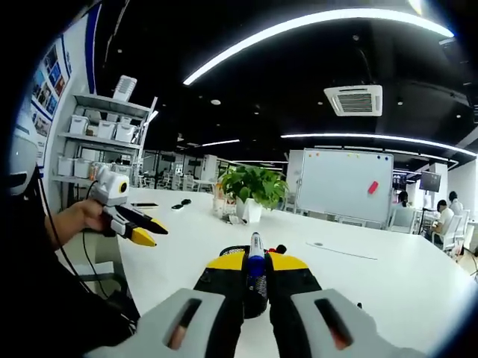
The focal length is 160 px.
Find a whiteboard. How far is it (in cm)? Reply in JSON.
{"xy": [337, 178], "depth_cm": 126.0}
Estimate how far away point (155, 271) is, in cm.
24.4
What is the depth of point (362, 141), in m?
3.665
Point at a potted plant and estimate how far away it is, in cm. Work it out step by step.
Location: (256, 188)
Endpoints: (243, 166), (267, 208)
Apparent span = √((267 − 243)² + (208 − 166)²) = 48 px
True span ≈ 24.4 cm
Depth = focal length × true span / apparent span = 160 × 24.4 / 48 = 81.3 cm
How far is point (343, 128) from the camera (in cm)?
332.9
